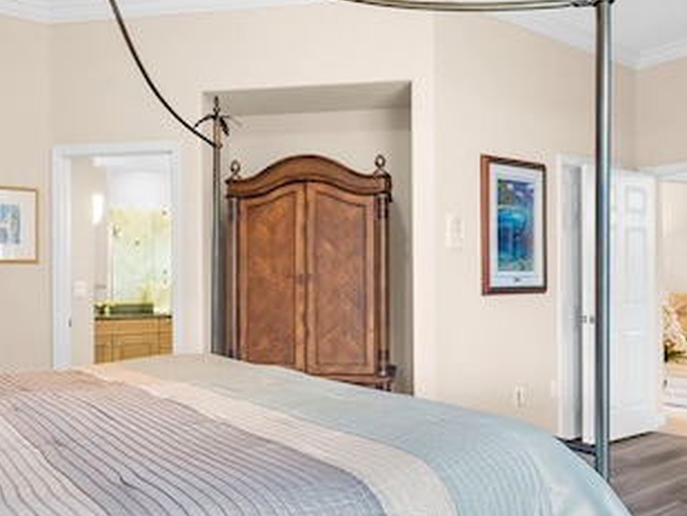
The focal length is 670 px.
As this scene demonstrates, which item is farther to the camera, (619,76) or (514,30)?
(619,76)

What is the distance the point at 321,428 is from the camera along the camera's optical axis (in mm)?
1587

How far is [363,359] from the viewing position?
13.1 feet

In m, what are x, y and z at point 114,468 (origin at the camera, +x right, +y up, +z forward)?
(-0.45, -0.41, 1.26)

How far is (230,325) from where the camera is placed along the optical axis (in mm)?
4117

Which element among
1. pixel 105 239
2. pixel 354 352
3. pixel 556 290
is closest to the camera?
pixel 354 352

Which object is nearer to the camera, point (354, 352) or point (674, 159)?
point (354, 352)

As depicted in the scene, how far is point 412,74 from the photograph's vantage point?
4085mm

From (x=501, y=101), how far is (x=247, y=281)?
2001mm

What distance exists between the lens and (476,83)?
14.1 feet

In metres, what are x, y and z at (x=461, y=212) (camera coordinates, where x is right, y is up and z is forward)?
(0.71, 0.27, 4.20)

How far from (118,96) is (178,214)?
845 millimetres

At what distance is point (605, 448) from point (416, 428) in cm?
48

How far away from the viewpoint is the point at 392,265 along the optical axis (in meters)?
4.59

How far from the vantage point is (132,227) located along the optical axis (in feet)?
21.3

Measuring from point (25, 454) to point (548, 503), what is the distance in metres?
1.13

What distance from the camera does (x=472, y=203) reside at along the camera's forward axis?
14.0 feet

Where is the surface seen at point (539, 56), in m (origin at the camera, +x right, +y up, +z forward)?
(1.31, 1.36, 4.71)

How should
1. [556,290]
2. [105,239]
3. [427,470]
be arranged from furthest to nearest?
[105,239] → [556,290] → [427,470]

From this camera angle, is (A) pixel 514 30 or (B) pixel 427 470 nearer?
(B) pixel 427 470

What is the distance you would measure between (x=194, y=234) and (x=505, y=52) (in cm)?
232

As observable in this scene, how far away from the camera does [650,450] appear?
15.4 feet

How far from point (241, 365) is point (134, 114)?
229cm
